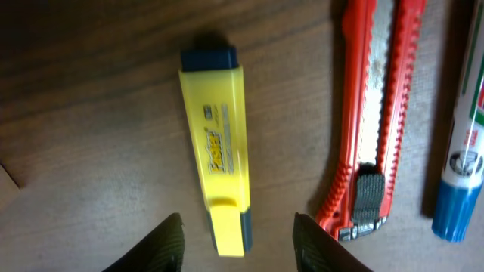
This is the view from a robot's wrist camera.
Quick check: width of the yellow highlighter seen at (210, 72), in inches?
0.9 in

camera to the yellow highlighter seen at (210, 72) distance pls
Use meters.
0.095 m

